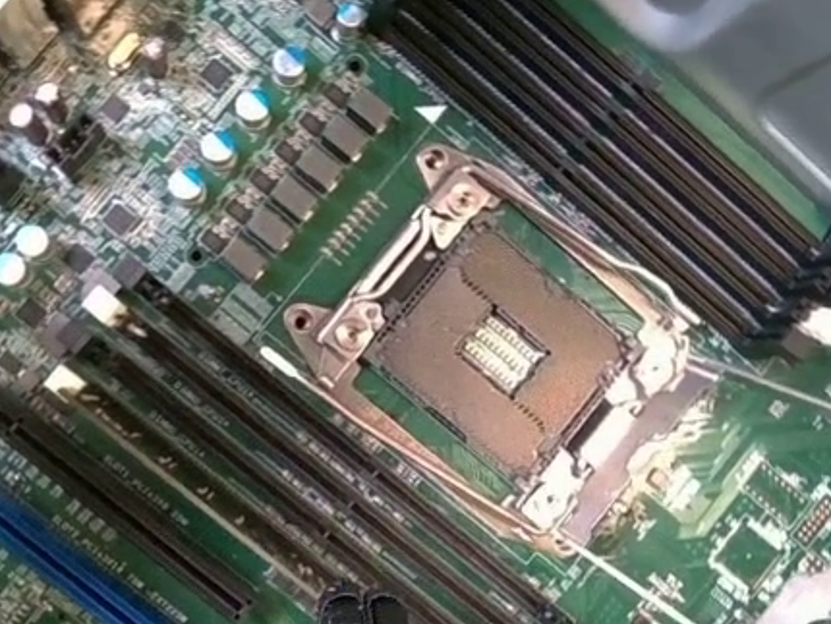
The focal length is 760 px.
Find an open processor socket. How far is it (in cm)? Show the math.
Position in the image: (491, 344)
Endpoints: (382, 255), (643, 461)
Span in the image = √((643 − 382)² + (461 − 255)²) = 333 px
Real span ≈ 8.7 cm
Depth = focal length × real span / span in the image = 760 × 8.7 / 333 = 19.9 cm
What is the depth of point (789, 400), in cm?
21.3
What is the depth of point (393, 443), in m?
0.192
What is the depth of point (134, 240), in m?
0.200
